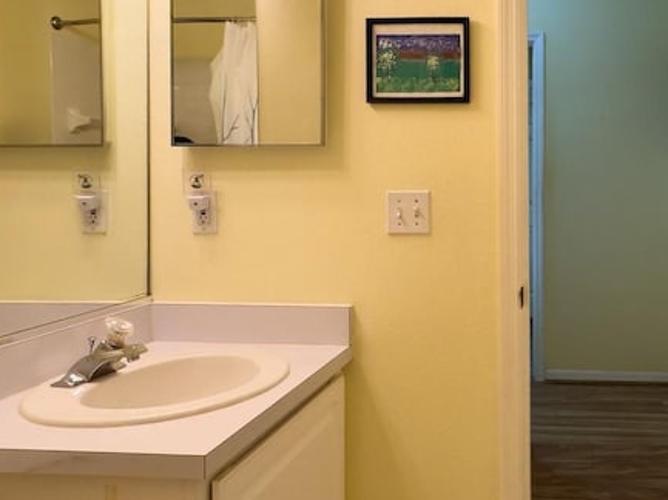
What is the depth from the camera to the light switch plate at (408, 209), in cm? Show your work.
Edge pixels: (408, 190), (408, 234)
Actual span across the view ≈ 11.3 cm
Span in the image = 234 - 190 = 44 px
Focal length ≈ 740 px
Depth = focal length × actual span / span in the image = 740 × 11.3 / 44 = 190.0 cm
